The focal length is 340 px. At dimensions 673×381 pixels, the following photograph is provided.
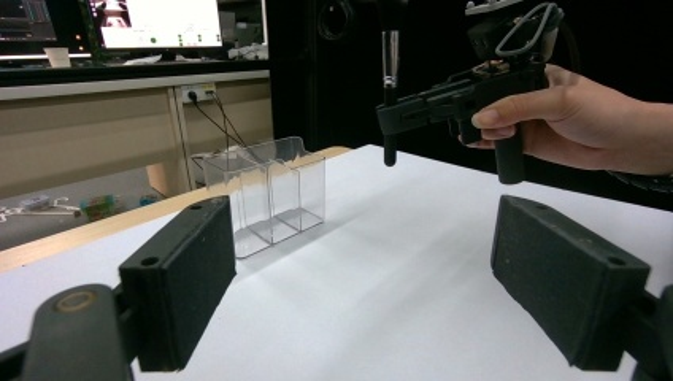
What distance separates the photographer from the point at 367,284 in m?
0.33

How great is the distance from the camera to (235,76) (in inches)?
54.16

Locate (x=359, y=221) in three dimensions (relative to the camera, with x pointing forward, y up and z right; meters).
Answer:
(0.449, -0.042, 0.033)

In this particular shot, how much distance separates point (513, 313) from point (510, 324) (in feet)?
0.05

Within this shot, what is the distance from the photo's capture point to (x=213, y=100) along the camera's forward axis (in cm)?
144.7

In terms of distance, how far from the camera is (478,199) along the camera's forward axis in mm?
514

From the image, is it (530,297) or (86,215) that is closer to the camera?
(530,297)

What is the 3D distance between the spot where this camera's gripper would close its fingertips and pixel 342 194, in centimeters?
41.3

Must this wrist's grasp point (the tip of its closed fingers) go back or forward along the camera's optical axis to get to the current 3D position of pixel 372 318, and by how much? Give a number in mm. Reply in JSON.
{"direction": "forward", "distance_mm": 180}

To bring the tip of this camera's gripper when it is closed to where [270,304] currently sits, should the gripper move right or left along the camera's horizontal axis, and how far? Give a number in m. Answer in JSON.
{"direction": "left", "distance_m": 0.068}

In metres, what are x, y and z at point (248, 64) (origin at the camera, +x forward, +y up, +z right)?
(1.311, 0.478, -0.329)

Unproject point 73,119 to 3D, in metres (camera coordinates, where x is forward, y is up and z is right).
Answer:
(1.226, 0.250, -0.939)

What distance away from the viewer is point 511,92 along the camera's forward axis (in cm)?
27.5

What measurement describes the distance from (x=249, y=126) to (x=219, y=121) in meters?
0.15

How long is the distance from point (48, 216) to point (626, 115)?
7.670ft

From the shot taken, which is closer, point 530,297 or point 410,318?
point 530,297

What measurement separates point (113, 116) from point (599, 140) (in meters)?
1.47

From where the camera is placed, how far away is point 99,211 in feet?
5.82

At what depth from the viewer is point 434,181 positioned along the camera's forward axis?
22.81 inches

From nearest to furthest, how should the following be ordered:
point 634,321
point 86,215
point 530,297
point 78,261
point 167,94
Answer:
1. point 634,321
2. point 530,297
3. point 78,261
4. point 167,94
5. point 86,215

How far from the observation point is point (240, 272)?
0.35m

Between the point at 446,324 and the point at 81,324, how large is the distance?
284 millimetres

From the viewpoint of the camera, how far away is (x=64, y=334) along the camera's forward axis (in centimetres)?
5.1

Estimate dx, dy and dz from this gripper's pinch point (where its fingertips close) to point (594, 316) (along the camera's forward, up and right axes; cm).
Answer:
(-4.6, -1.8, 4.0)

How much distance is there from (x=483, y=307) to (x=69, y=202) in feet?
7.61

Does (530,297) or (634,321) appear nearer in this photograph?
(634,321)

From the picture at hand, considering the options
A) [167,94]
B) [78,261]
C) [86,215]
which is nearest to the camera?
[78,261]
